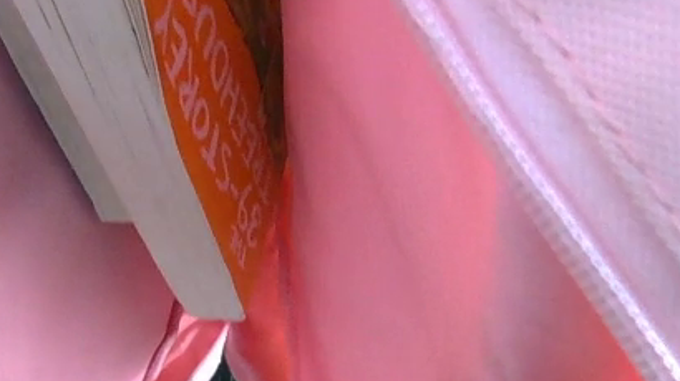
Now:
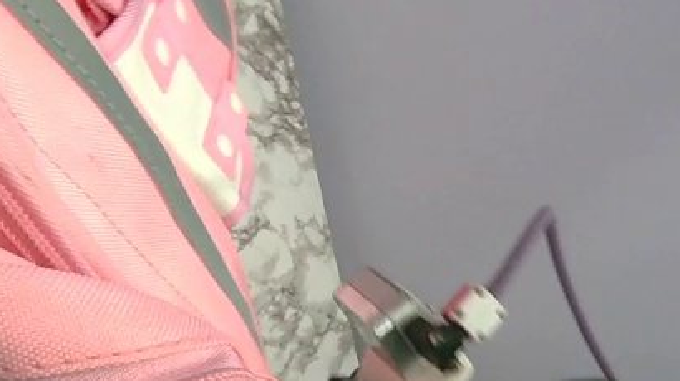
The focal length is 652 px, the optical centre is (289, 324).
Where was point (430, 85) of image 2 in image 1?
out of view
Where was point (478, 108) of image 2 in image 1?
out of view
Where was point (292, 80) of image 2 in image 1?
out of view
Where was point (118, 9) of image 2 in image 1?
out of view
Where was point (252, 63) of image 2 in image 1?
out of view
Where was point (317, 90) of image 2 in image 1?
out of view
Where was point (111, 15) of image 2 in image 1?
out of view
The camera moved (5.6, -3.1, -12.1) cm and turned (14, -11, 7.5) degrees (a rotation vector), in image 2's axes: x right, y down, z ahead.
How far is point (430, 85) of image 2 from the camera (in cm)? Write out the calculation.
In image 1: out of view, so can't triangulate
Estimated depth ≈ 71.3 cm
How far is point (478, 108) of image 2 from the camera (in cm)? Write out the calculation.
In image 1: out of view, so can't triangulate
Estimated depth ≈ 70.3 cm
